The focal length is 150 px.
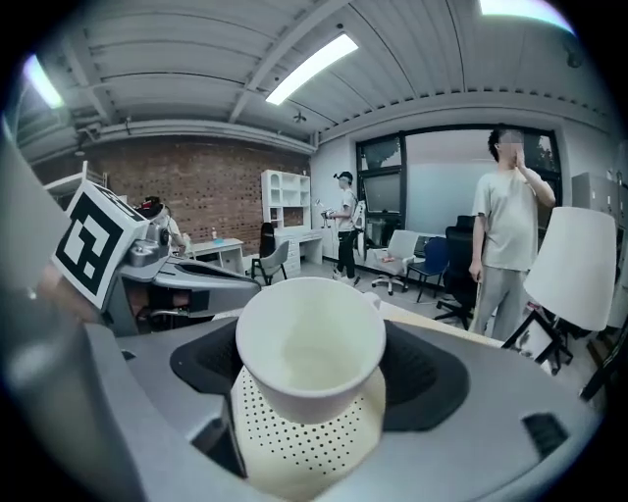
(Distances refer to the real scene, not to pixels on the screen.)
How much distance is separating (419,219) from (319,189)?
2.134 m

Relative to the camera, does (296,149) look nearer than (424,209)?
No

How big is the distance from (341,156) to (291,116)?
1.214 m

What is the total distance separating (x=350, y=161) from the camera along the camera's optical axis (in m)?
2.602

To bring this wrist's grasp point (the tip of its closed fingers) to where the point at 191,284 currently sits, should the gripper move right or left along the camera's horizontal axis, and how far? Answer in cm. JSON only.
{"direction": "left", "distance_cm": 9.2}

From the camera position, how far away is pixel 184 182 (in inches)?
70.10

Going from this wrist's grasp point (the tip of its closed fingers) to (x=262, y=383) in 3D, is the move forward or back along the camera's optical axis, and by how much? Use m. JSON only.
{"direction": "back", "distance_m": 0.054}

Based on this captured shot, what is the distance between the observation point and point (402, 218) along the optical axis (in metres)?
2.340

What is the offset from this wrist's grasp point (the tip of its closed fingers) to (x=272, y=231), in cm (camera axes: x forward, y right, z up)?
(240.5, -72.0, 34.7)

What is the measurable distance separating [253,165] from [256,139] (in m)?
0.479

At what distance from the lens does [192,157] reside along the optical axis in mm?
1757

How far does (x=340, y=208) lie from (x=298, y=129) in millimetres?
1910

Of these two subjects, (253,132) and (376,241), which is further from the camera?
(376,241)

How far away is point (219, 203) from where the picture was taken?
87.42 inches

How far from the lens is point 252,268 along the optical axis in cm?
164.6

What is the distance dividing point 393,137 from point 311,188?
6.711 feet

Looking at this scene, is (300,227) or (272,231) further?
(300,227)

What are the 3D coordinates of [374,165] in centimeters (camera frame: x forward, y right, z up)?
(255.6, 116.9, 163.0)

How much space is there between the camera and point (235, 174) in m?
2.289

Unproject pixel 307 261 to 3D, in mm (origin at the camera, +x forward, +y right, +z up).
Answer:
(3407, -153, -289)

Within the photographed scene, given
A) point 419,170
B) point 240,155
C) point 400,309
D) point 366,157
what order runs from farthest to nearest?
point 366,157, point 240,155, point 419,170, point 400,309

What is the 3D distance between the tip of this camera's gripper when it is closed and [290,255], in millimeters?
2541

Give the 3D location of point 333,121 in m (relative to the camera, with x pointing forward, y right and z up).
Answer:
(2.309, 0.360, 2.440)

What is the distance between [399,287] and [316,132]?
3396 mm

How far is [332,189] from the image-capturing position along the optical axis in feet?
9.816

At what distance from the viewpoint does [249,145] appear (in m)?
2.336

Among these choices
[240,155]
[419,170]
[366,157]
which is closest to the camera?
[419,170]
